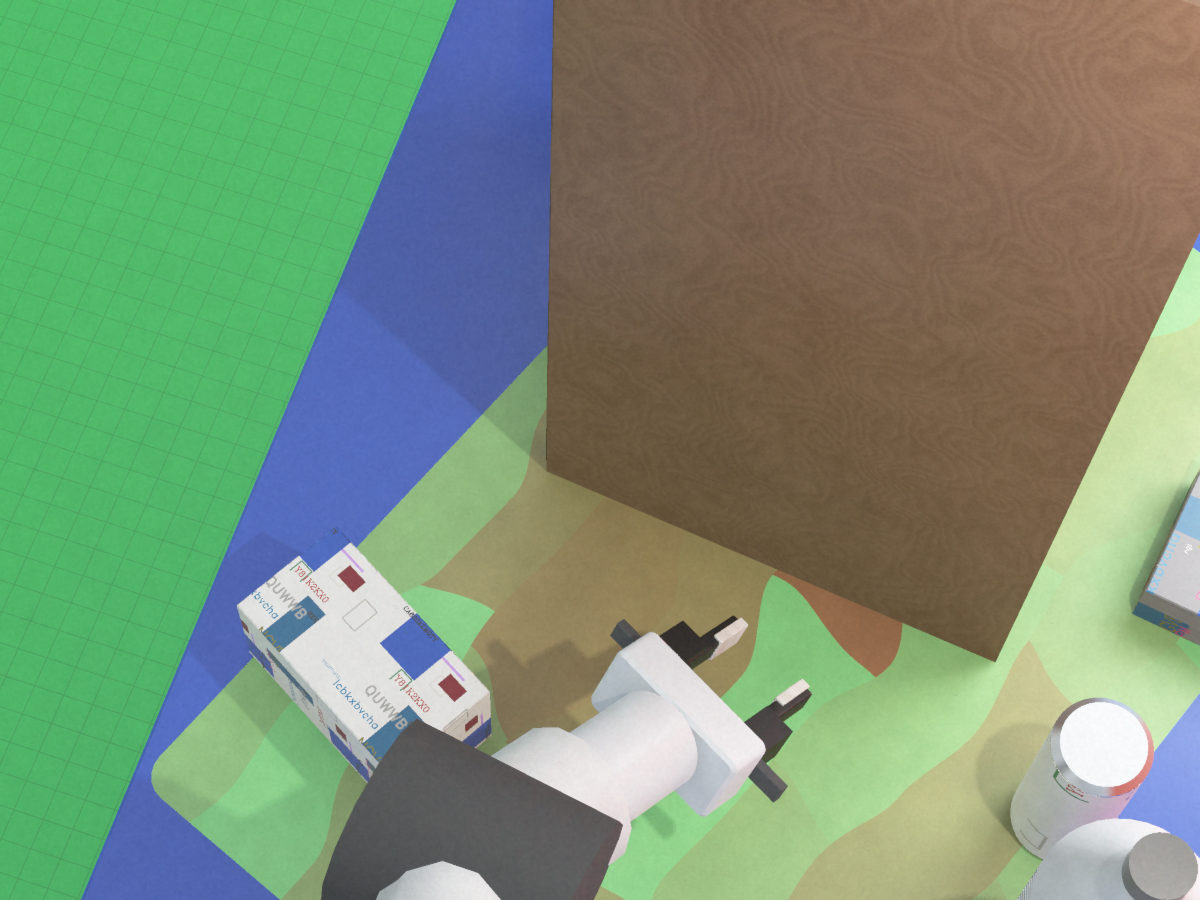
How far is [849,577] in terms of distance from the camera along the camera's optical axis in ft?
4.953

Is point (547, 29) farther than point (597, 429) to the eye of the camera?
Yes

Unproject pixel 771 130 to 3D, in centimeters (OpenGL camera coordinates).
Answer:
(7.3, 13.5, -113.4)

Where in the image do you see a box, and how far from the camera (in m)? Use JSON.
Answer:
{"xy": [359, 655], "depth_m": 1.437}

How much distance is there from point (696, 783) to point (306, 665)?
23.2 cm

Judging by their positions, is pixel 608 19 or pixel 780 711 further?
pixel 780 711

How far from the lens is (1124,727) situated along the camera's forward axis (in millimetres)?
1370

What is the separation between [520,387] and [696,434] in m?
0.187

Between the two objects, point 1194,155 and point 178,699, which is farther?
point 178,699

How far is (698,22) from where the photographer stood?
108.6 cm

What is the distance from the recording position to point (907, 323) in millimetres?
1228

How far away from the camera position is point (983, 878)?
1473mm

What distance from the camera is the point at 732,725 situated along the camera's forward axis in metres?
1.332

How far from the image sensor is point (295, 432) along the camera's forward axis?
1573 mm

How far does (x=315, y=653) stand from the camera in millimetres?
1436

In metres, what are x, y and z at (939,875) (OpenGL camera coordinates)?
(0.187, -0.234, -1.474)

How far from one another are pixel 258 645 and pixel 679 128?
456 millimetres

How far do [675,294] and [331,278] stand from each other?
1.248m
